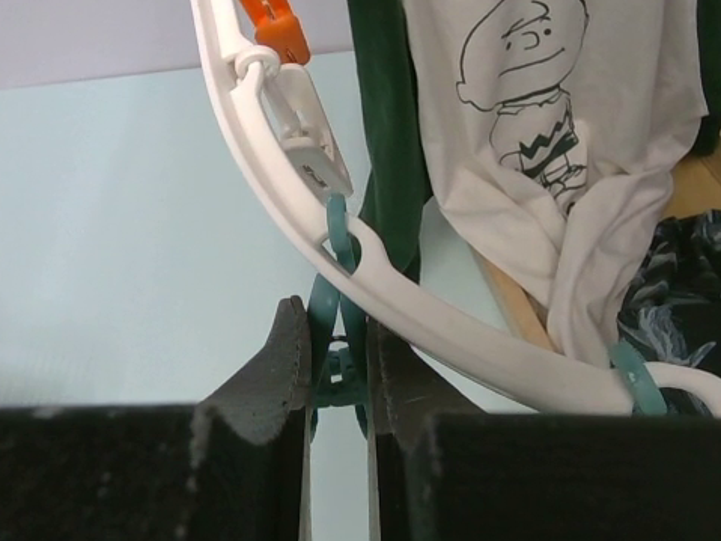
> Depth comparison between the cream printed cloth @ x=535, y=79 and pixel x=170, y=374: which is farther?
Pixel x=170, y=374
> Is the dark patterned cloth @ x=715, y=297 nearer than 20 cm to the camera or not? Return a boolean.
False
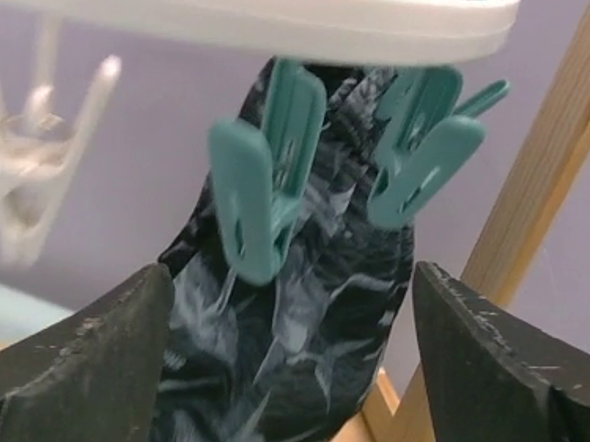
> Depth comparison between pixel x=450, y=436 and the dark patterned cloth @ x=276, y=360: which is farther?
The dark patterned cloth @ x=276, y=360
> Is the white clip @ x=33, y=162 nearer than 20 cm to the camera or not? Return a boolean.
True
